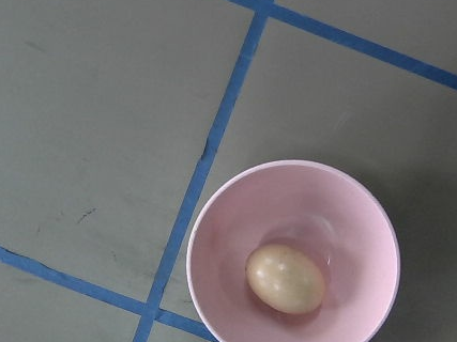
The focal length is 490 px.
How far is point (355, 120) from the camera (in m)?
0.359
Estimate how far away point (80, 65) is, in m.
0.363
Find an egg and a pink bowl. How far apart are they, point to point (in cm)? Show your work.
Egg: pixel (283, 276), depth ≈ 33.3 cm
Pink bowl: pixel (308, 206), depth ≈ 35.3 cm
Difference across the image ≈ 5.0 cm
Depth difference = 35.3 - 33.3 = 2.0 cm
Straight-line distance = √(difference across the image² + depth difference²) = √(5.0² + 2.0²) = 5.4 cm
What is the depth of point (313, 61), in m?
0.357
